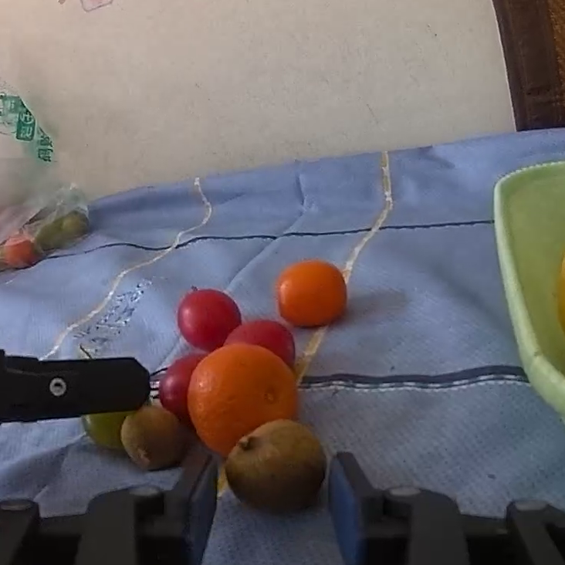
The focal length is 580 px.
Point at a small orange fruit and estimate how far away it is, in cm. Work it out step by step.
Pixel: (310, 290)
Opposite edges: (275, 293), (346, 293)
Size in the image = 346 - 275 = 71 px
Actual size ≈ 3.2 cm
Depth = focal length * actual size / size in the image = 580 * 3.2 / 71 = 26.1 cm
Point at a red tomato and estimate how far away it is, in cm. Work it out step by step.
Pixel: (207, 314)
Opposite edges: (186, 339), (226, 294)
Size in the image = sqrt((226 - 186)^2 + (339 - 294)^2) = 60 px
Actual size ≈ 2.8 cm
Depth = focal length * actual size / size in the image = 580 * 2.8 / 60 = 27.1 cm
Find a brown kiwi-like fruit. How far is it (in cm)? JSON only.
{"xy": [275, 468], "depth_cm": 13.8}
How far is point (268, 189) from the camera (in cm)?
44.7
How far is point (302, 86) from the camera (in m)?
0.43
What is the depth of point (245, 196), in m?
0.46
